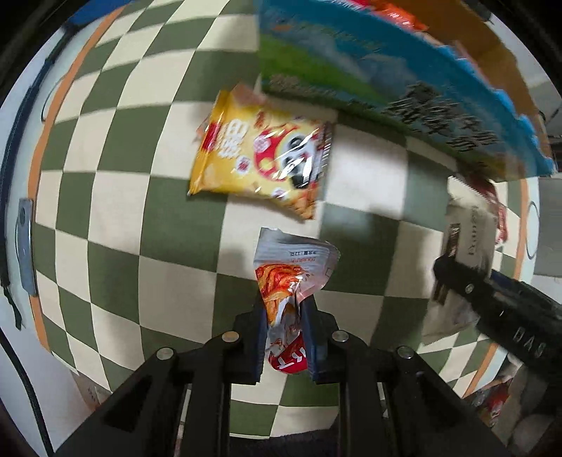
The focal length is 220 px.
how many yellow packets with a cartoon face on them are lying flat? There is one.
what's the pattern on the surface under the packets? Green and cream checks
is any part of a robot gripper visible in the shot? Yes, black gripper parts.
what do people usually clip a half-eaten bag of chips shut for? To keep them from going stale
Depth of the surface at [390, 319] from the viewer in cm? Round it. 21
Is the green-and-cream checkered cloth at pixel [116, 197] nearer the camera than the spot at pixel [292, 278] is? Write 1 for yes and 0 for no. 0
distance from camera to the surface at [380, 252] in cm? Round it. 20
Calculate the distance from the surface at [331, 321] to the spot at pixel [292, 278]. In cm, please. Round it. 3
